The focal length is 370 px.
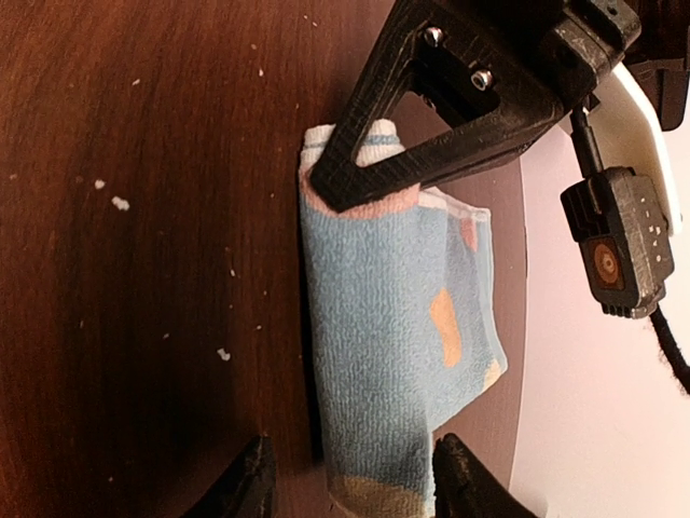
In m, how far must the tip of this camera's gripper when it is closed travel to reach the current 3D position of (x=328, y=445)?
0.025

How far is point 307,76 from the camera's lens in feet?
0.425

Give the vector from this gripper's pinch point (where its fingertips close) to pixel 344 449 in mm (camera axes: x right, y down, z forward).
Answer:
(-4, 9, 17)

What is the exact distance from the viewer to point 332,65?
14.2 centimetres

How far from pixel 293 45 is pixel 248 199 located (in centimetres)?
6.5

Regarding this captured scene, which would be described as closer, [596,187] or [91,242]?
[91,242]

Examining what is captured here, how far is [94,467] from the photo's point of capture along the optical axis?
0.062 m

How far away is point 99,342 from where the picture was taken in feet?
0.225

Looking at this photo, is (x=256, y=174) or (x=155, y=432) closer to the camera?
(x=155, y=432)

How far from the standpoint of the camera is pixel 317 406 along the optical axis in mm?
129

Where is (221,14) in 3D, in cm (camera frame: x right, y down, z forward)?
(-4.1, -7.8, 9.5)

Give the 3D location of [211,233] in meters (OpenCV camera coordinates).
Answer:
(-0.038, -0.006, 0.096)

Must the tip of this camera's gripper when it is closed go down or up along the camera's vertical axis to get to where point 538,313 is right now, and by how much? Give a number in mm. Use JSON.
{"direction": "down", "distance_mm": 36}

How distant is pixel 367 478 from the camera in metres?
0.105

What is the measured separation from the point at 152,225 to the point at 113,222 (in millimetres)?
11

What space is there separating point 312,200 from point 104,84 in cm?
7.3

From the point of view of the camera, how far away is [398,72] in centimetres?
10.7

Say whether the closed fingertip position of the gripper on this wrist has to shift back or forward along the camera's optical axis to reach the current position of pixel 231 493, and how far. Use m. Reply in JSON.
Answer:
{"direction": "back", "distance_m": 0.031}

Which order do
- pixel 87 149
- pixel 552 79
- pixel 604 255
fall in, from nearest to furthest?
1. pixel 87 149
2. pixel 552 79
3. pixel 604 255

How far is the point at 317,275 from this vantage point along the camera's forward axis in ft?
0.386

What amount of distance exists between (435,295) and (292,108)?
10.6cm

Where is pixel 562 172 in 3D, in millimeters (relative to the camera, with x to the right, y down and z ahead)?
(339, -135, 507)

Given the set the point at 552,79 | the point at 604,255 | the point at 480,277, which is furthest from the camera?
the point at 480,277

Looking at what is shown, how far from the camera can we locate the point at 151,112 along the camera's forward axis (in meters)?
0.080

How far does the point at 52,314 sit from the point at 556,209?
0.606 metres

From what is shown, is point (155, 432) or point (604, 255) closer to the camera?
point (155, 432)

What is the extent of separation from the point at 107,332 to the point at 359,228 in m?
0.078
